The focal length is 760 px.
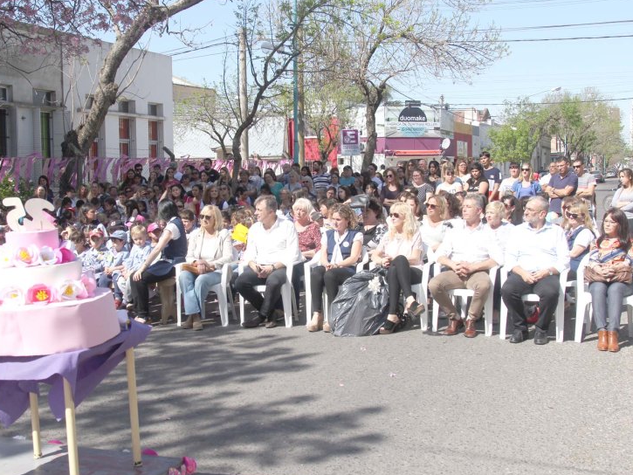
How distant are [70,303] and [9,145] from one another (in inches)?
722

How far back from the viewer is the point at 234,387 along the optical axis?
6320mm

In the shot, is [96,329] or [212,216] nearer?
[96,329]

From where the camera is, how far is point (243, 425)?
5352 mm

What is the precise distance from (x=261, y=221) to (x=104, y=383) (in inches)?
129

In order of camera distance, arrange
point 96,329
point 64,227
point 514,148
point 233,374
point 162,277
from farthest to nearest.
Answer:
point 514,148
point 64,227
point 162,277
point 233,374
point 96,329

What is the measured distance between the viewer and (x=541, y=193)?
39.6 feet

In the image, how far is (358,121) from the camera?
55024 millimetres

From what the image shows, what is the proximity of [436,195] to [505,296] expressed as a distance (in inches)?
79.4

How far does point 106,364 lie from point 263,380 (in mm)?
2646

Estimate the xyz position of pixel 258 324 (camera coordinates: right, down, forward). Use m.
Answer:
(-0.67, 1.02, 8.93)

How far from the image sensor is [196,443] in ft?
16.5

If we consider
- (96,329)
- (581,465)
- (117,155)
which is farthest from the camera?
(117,155)

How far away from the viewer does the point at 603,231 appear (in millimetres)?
7660

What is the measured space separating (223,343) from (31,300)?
446 cm

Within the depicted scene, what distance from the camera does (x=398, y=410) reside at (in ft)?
18.4

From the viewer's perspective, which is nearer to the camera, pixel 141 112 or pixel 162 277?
pixel 162 277

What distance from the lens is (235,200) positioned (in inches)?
579

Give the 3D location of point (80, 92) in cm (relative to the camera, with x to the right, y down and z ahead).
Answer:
(-696, -426, 2235)

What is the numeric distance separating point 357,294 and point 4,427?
13.1ft

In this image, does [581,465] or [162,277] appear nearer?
[581,465]

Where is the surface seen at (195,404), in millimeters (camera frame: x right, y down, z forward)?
(-931, 1282, 5851)

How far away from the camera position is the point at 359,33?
72.3 ft
